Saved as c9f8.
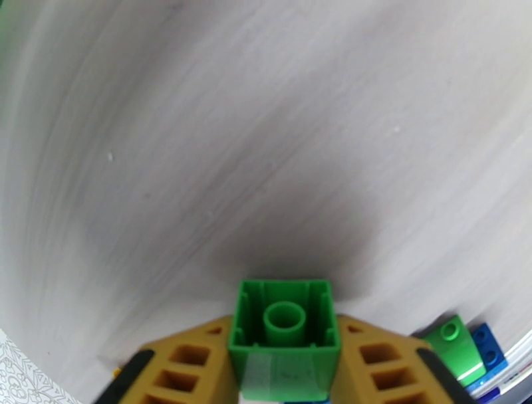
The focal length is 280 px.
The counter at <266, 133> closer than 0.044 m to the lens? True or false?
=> false
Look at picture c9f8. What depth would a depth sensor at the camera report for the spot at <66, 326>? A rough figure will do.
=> 0.13 m
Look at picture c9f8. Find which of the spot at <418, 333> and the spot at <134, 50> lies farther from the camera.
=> the spot at <418, 333>
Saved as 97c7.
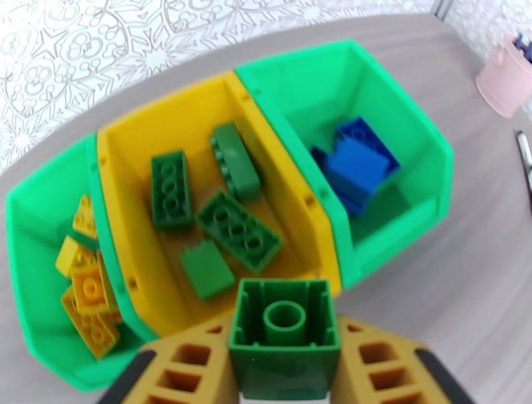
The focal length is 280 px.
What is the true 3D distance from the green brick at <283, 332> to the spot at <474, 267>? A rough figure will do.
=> 0.25 m
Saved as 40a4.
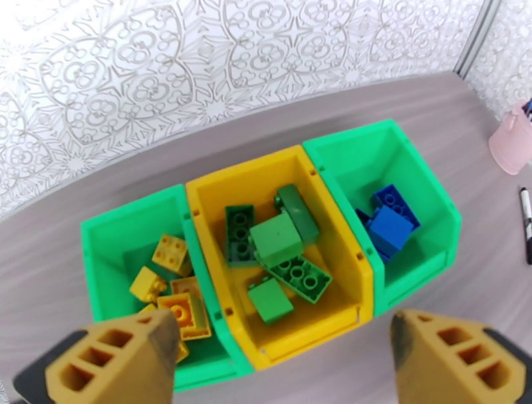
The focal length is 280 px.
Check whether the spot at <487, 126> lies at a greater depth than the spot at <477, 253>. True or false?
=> true
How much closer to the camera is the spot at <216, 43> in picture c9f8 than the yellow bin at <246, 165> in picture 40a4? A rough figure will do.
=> 0.19 m
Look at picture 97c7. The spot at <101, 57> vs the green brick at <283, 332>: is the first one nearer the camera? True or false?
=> false
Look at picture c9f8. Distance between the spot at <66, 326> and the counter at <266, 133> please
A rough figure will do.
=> 0.19 m
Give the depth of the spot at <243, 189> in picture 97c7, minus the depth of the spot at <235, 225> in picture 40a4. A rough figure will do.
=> -0.08 m
